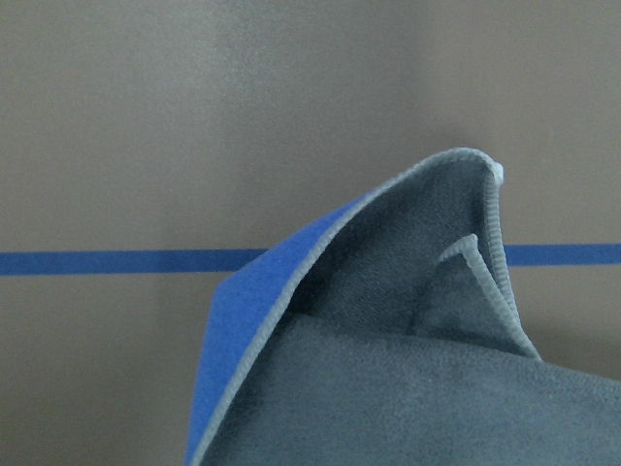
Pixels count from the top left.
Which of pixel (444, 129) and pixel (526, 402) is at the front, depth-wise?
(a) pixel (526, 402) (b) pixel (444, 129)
(a) pixel (526, 402)

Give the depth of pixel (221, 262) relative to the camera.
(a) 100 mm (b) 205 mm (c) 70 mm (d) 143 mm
(b) 205 mm

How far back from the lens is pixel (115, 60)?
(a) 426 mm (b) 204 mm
(b) 204 mm

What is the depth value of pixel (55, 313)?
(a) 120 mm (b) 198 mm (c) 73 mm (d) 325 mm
(b) 198 mm

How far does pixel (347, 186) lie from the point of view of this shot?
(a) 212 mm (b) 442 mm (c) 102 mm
(a) 212 mm

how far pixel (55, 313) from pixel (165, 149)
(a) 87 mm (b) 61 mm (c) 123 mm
(a) 87 mm

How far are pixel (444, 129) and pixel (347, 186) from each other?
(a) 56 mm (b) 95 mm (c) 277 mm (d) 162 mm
(a) 56 mm

